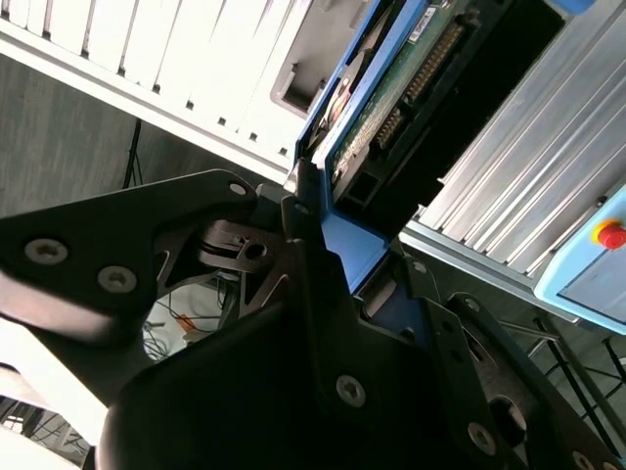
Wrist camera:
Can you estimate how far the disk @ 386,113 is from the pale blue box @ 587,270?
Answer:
53.7 cm
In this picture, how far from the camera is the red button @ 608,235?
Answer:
46.2 cm
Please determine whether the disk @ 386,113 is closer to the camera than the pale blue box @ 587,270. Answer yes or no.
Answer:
yes
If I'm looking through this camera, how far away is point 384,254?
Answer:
13.2 cm
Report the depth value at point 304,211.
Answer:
11.6 cm
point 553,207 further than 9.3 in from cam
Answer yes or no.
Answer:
yes
